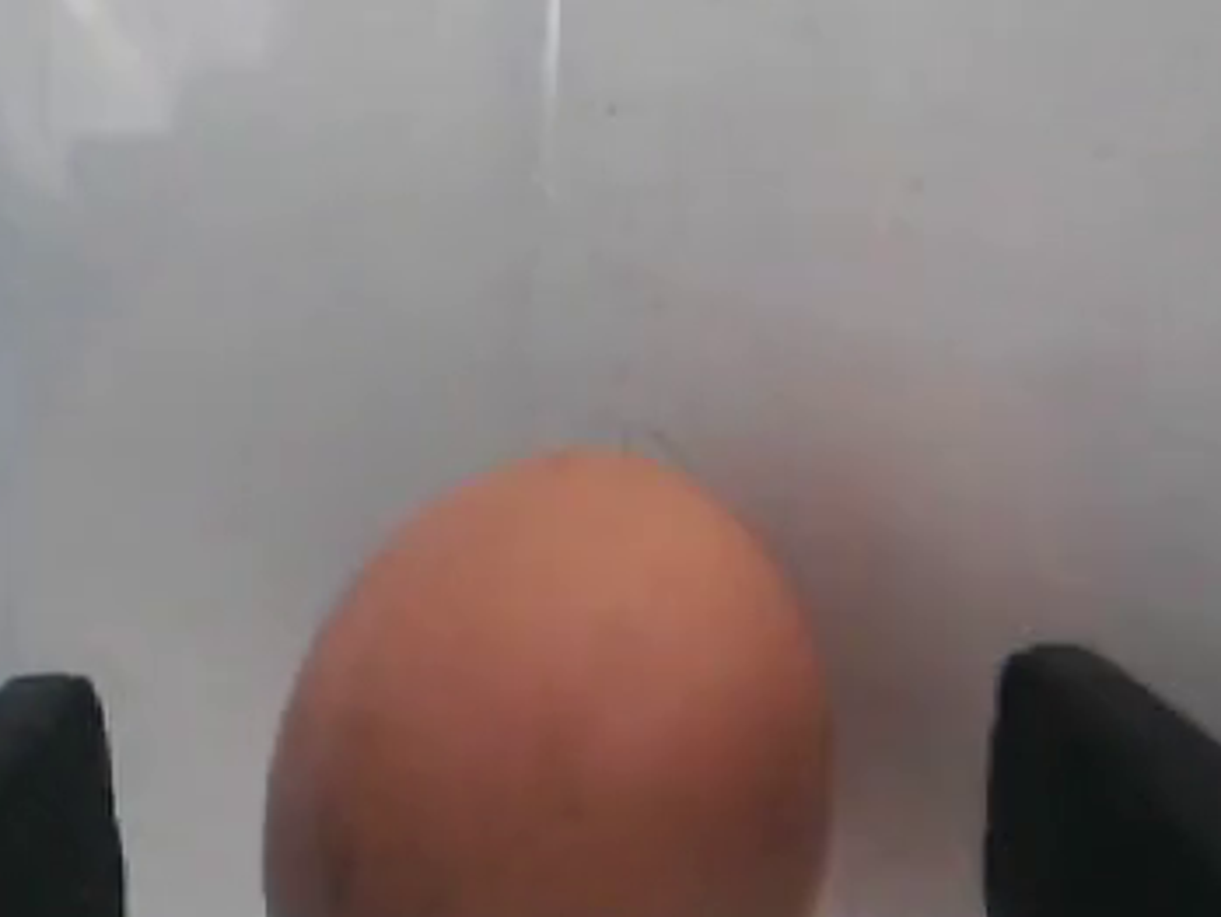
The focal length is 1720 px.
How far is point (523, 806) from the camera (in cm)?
11.2
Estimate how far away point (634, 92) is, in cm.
14.9
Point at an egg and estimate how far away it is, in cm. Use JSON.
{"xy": [551, 775], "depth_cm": 11.2}
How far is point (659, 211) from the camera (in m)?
0.15
